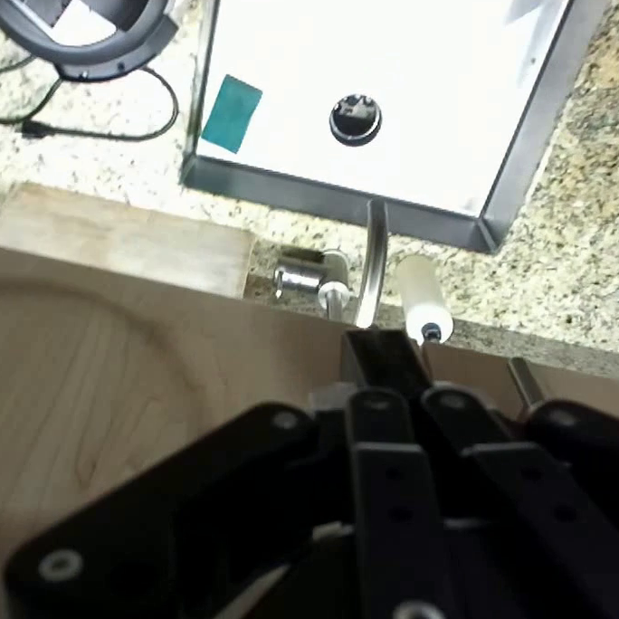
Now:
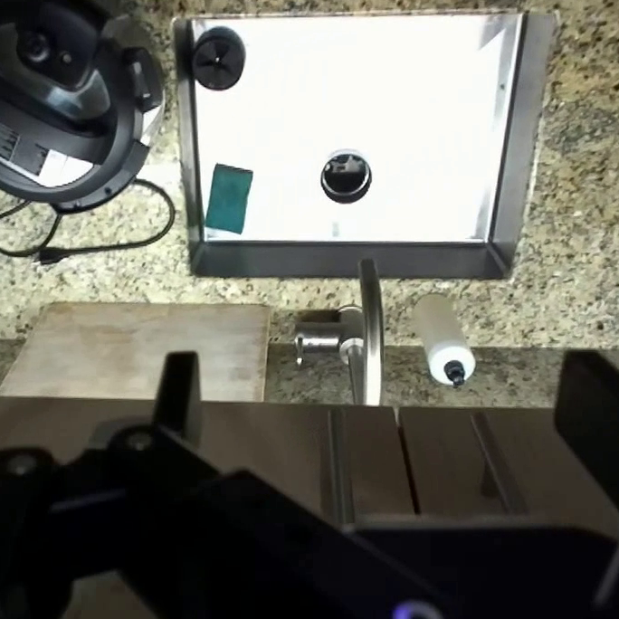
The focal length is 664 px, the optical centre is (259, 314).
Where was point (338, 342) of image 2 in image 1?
[318, 284]
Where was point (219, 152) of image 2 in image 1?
[231, 63]
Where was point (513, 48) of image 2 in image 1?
[554, 22]
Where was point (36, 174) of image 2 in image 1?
[50, 25]
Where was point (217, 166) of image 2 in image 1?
[227, 77]
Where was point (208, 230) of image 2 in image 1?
[203, 142]
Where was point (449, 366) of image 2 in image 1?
[426, 327]
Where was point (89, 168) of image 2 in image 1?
[110, 33]
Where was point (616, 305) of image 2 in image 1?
[589, 302]
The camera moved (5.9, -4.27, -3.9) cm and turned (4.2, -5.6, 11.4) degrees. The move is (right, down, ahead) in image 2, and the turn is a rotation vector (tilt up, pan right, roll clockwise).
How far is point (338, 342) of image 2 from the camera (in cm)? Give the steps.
Match in image 1: (318, 284)
Lens distortion: small
With the camera's turn undone = (318, 284) rotated by (-4.2, 5.6, -11.4) degrees = (381, 315)
Parallax in x = 381 - 338 = 43 px
Pixels from centre = 381 - 259 = 122 px
Depth = (focal length * move right - pixels from centre * move ahead) / parallax = (664 * 5.9 - 122 * (-3.9)) / 43 = (3917.6 - (-475.8)) / 43 = 4393.4 / 43 = 102.2 cm
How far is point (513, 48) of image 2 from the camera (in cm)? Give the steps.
Match in image 1: (554, 22)
Lens distortion: small
With the camera's turn undone = (554, 22) rotated by (-4.2, 5.6, -11.4) degrees = (563, 8)
Parallax in x = 563 - 513 = 50 px
Pixels from centre = 563 - 259 = 304 px
Depth = (focal length * move right - pixels from centre * move ahead) / parallax = (664 * 5.9 - 304 * (-3.9)) / 50 = (3917.6 - (-1185.6)) / 50 = 5103.2 / 50 = 102.1 cm
